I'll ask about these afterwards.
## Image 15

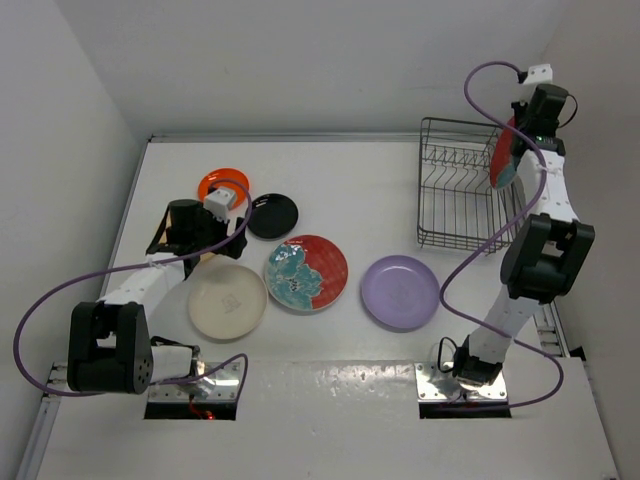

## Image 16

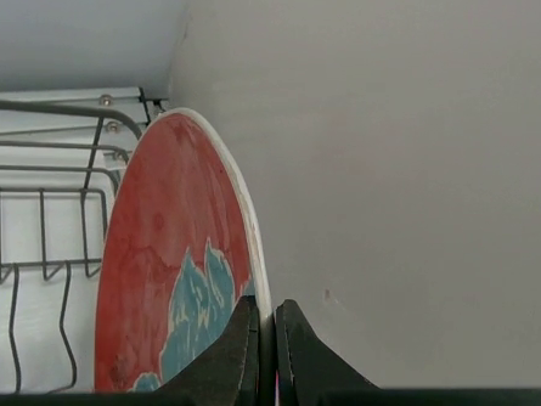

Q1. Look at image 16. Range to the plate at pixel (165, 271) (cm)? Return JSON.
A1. {"result_cm": 20.5}

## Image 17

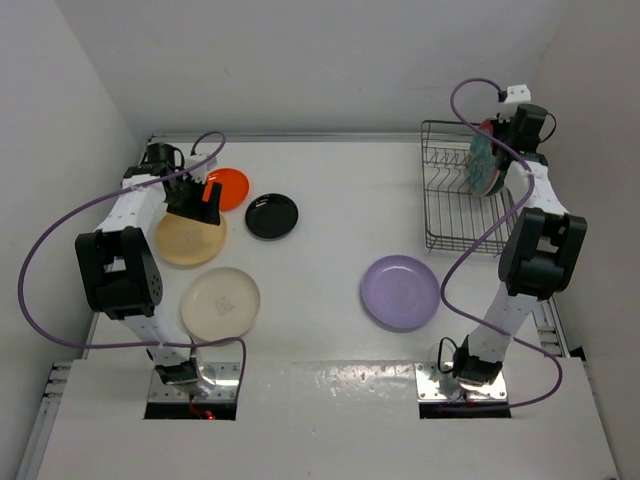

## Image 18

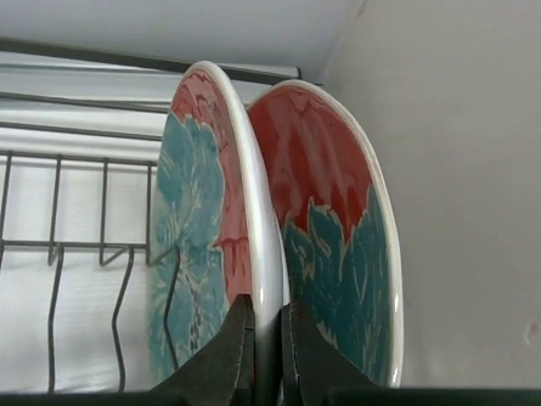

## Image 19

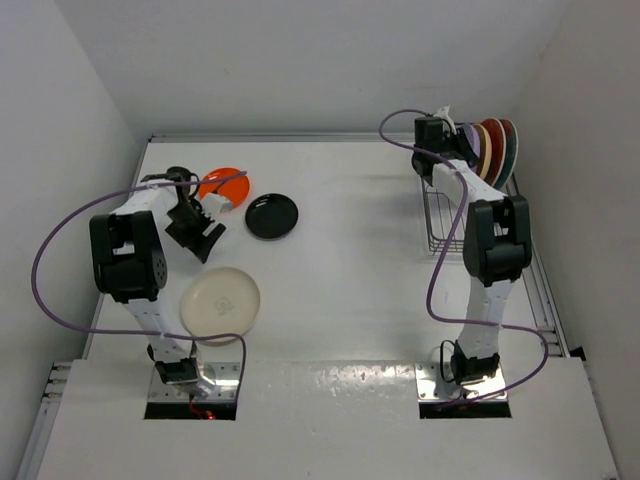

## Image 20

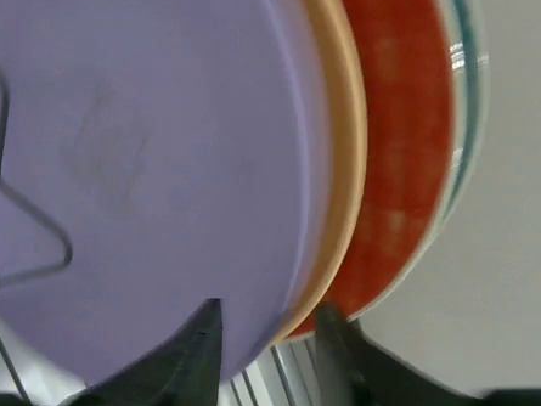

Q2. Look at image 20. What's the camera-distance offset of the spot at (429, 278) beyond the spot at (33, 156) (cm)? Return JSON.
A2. {"result_cm": 18.3}

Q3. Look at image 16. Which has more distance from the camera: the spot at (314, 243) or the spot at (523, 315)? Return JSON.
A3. {"result": "spot at (314, 243)"}

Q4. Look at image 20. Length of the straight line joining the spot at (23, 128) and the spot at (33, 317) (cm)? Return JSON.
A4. {"result_cm": 8.1}

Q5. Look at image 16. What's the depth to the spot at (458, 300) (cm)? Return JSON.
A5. {"result_cm": 21.6}

